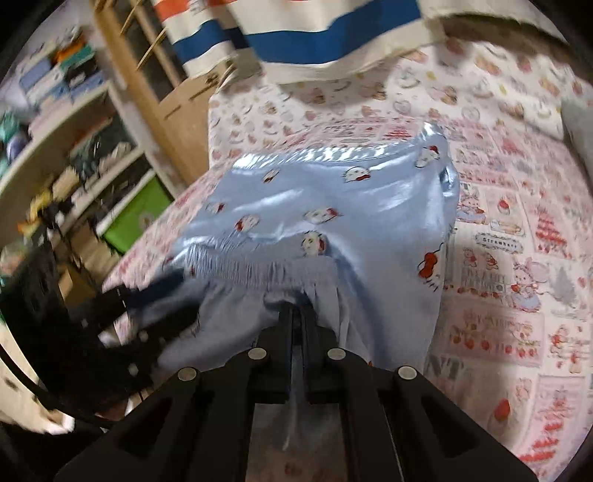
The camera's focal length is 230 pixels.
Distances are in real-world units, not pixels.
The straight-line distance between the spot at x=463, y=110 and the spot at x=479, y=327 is 36.9 centimeters.
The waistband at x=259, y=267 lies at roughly 14.2 centimeters from the camera.
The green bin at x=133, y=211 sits 93.8 centimeters from the camera.
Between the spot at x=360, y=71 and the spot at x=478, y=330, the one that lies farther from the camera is the spot at x=360, y=71.
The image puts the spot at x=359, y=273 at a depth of 11.8 centimeters.
